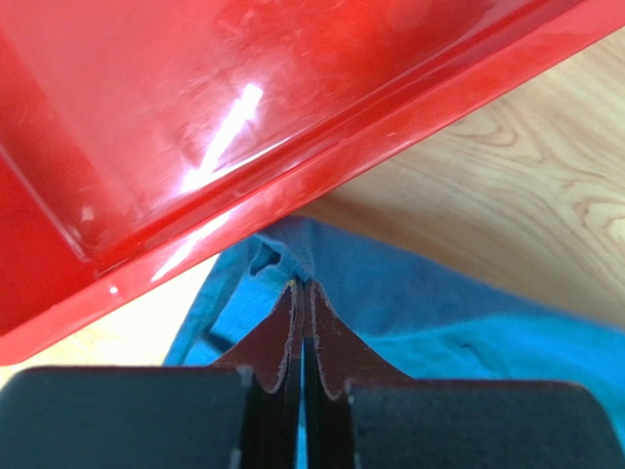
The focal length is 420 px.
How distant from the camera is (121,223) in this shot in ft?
0.758

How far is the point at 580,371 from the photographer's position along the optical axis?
0.248m

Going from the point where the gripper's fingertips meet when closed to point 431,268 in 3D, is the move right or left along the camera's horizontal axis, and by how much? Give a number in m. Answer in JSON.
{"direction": "right", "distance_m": 0.069}

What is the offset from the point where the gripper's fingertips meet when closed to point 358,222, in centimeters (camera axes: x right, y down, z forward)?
(2.8, -2.6, 8.2)

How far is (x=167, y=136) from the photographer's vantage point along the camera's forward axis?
8.61 inches

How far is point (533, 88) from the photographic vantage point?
0.211 m

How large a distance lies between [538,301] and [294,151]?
162 mm

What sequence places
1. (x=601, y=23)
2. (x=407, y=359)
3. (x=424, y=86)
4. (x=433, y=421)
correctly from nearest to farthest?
1. (x=433, y=421)
2. (x=601, y=23)
3. (x=424, y=86)
4. (x=407, y=359)

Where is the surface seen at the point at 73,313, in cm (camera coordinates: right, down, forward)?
(-9.4, 3.1, 16.4)

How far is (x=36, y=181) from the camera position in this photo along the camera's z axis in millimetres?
225

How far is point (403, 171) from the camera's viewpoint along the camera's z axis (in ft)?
0.734

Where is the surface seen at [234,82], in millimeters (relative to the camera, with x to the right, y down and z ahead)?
(-39, -76, 211)

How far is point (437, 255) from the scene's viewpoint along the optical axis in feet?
0.772

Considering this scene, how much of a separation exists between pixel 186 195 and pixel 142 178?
25 mm

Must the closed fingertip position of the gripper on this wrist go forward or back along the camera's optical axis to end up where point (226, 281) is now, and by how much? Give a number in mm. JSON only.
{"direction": "forward", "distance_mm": 95}

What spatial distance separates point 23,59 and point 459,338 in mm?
277

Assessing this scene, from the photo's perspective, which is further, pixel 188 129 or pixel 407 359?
pixel 407 359

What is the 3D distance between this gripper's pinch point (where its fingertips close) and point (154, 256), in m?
0.057

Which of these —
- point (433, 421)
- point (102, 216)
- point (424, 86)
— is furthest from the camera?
point (102, 216)

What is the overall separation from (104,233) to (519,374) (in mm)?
256

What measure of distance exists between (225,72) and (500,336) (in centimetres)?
20.9

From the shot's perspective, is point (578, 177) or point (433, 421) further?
point (578, 177)

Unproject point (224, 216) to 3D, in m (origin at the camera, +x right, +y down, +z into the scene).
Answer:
(-0.032, -0.006, 0.151)

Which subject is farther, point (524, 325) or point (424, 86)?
point (524, 325)

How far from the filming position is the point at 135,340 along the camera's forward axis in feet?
0.834

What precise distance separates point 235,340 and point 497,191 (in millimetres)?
170

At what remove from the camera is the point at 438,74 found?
20.5 cm
